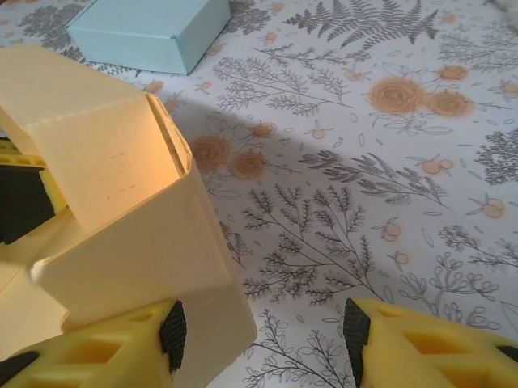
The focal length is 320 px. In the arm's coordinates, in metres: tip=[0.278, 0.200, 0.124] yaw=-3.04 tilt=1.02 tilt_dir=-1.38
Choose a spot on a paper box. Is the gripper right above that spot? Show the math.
Paper box: pixel (137, 242)
Spot straight below the gripper: (294, 354)
Offset right in the image ≈ -0.027 m
Offset up in the image ≈ 0.012 m
Image right, in the arm's axes = (cos(yaw), sin(yaw)) = (cos(-3.04), sin(-3.04)) = (-0.995, -0.101)
Image up, in the arm's axes = (-sin(yaw), cos(yaw)) = (0.101, -0.995)
Move = offset right × image right + offset up × image up = -0.027 × (-0.995, -0.101) + 0.012 × (0.101, -0.995) = (0.028, -0.009) m
Goal = tip + move = (0.278, 0.200) + (0.028, -0.009) = (0.306, 0.191) m
Distance to move = √(0.028² + (-0.009)²) = 0.029 m
Lined up (within 0.02 m)? 0.029 ≥ 0.02, so no
